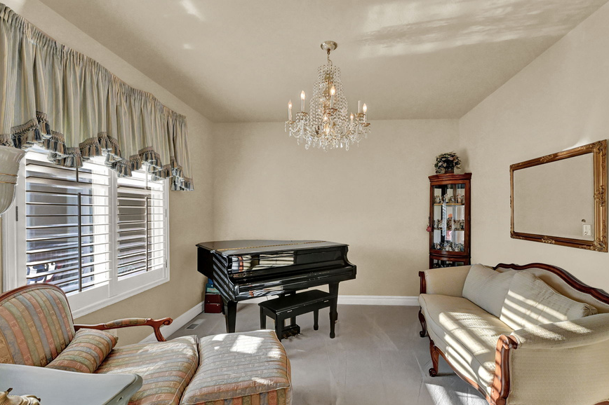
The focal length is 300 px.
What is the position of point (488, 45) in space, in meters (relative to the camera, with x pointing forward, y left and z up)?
(2.40, -1.50, 1.26)

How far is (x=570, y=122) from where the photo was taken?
2.19m

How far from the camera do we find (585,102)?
2.06 meters

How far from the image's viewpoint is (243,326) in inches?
142

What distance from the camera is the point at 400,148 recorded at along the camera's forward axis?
14.1ft

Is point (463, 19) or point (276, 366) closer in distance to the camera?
point (276, 366)

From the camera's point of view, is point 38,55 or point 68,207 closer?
point 38,55

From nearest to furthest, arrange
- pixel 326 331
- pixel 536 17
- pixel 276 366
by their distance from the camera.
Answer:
pixel 276 366 < pixel 536 17 < pixel 326 331

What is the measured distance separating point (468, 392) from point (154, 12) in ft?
11.5

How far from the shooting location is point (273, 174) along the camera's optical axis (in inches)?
177

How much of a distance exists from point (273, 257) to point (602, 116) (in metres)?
2.80

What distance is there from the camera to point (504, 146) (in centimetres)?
307

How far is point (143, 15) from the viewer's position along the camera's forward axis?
85.4 inches

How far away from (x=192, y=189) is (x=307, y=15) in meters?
2.33

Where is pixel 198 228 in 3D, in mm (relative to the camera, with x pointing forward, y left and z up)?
(4161, 1410, -369)

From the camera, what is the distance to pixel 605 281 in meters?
1.84

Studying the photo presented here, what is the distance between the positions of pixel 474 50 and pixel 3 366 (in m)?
3.33

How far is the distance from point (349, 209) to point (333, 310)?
64.1 inches

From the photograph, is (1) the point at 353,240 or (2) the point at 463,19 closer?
(2) the point at 463,19

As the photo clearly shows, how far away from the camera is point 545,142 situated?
8.06 ft

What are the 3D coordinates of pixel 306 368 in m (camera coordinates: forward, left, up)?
(2.54, -0.03, -1.45)

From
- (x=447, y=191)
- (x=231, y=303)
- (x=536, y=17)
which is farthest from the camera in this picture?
(x=447, y=191)

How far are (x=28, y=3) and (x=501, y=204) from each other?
4.18 meters
